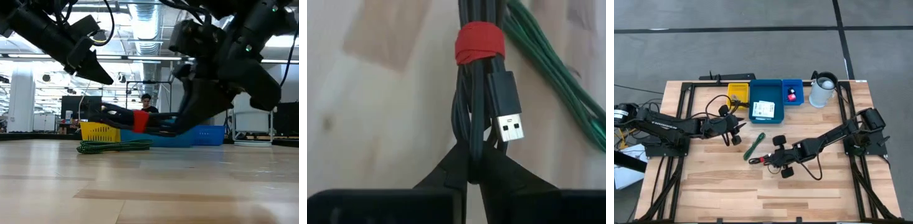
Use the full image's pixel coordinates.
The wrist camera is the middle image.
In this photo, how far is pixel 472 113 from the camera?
95 millimetres

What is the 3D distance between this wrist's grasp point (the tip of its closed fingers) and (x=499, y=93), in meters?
0.033

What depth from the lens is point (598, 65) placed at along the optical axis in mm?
206

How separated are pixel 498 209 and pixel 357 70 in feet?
0.401

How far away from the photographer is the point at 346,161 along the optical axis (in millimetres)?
122

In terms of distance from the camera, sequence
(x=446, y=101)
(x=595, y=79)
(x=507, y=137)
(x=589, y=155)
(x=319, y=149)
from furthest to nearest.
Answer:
(x=595, y=79) > (x=589, y=155) > (x=446, y=101) > (x=319, y=149) > (x=507, y=137)

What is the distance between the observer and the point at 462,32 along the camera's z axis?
101mm

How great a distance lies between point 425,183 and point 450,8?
0.153m

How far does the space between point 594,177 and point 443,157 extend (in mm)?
134

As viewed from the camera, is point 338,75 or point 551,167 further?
point 551,167

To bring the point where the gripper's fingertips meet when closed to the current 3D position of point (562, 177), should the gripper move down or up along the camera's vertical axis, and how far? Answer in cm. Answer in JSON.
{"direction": "down", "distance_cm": 3.4}

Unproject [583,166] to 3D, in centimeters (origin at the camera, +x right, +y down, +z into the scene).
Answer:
(10.9, 4.7, 17.3)

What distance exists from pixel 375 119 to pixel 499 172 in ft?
0.308

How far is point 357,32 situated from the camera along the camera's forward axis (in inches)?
5.57

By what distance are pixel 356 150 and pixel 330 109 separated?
0.101ft

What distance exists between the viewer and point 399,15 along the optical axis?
0.154 meters

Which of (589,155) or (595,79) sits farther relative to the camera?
(595,79)

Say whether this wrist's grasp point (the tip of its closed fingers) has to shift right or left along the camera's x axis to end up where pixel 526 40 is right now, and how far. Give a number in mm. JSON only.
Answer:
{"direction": "right", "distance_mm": 51}

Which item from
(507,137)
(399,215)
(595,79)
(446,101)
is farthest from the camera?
(595,79)

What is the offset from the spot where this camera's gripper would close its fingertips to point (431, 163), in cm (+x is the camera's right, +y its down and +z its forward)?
(-2.5, 1.6, 2.7)

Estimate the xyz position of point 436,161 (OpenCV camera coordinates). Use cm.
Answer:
(-1.4, 3.4, 13.8)

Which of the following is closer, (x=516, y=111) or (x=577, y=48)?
(x=516, y=111)

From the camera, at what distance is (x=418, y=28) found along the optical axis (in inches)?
6.15

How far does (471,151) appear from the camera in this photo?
9.2cm

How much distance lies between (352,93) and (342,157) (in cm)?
4.1

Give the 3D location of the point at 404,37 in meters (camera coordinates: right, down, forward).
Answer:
(-0.040, -0.056, 0.151)

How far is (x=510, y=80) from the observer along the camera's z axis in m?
0.100
